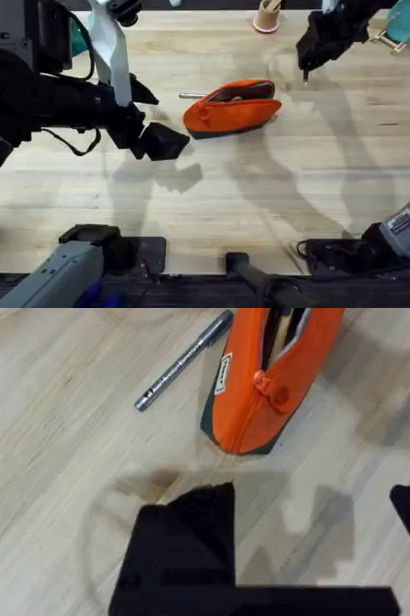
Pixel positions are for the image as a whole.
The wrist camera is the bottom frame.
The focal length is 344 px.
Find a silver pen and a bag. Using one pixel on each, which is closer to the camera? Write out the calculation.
Silver pen: pixel (183, 362), depth ≈ 35.6 cm
Bag: pixel (261, 378), depth ≈ 26.6 cm
Compare the depths: 26.6 < 35.6
Closer: bag
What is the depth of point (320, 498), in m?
0.357
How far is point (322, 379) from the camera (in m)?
0.373
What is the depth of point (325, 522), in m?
0.355
